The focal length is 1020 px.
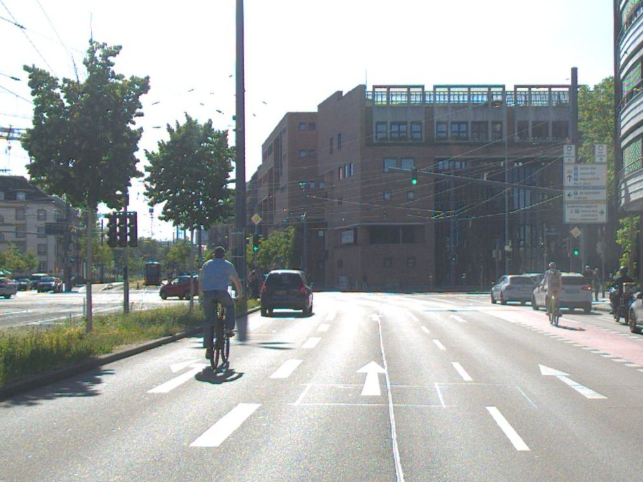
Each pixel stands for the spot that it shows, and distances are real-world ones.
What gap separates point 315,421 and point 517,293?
132 feet

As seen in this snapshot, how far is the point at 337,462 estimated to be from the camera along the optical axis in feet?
27.3

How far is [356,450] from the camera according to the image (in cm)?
892

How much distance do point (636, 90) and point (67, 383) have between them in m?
32.9

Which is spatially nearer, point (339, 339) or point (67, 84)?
point (67, 84)

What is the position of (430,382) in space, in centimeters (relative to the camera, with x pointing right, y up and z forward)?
(153, -191, 1434)

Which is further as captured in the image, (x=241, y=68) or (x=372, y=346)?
(x=241, y=68)

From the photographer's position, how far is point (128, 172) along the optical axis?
67.1 feet

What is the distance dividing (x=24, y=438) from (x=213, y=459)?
2.16m

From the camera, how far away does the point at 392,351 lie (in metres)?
19.8

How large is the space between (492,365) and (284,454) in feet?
29.3

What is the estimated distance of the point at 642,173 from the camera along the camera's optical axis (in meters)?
50.9

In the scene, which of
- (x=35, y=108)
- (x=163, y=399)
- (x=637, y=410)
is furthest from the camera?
(x=35, y=108)

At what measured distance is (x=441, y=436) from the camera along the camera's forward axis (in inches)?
381

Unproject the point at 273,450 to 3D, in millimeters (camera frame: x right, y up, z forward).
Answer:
(-425, -1765, 9119)

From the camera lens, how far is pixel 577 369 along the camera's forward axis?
16536mm

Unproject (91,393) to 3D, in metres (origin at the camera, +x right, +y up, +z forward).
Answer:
(-2.83, -1.81, 13.03)

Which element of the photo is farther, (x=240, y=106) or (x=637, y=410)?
(x=240, y=106)

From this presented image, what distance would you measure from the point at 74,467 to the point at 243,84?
3548 centimetres

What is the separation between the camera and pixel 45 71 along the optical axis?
20795 millimetres

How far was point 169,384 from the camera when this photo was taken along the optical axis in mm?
14144

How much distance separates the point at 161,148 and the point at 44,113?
12.3m

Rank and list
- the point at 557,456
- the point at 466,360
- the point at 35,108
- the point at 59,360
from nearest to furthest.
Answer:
1. the point at 557,456
2. the point at 59,360
3. the point at 466,360
4. the point at 35,108
